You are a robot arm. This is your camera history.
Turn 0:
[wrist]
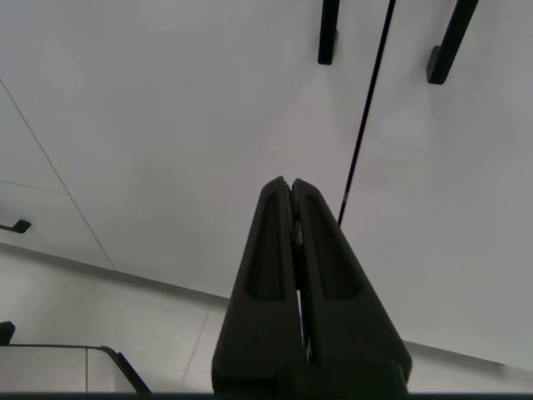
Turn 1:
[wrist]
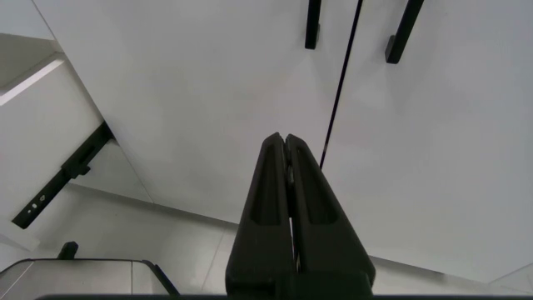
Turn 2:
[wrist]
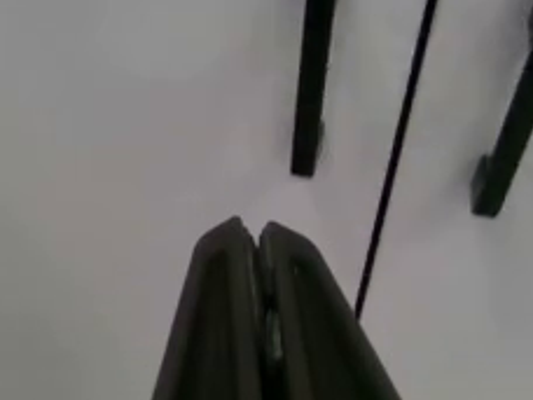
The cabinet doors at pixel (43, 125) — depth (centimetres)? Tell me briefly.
Approximately 38.3 cm.
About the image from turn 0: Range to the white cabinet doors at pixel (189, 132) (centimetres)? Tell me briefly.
Depth: 38.6 cm.
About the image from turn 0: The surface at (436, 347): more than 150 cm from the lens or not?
no
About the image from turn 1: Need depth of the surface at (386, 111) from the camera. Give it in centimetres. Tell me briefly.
33.1 cm or so.
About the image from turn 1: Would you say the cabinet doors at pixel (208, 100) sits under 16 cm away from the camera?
no
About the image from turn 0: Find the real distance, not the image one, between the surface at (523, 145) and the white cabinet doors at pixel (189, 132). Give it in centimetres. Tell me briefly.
Estimated: 31.4 cm.
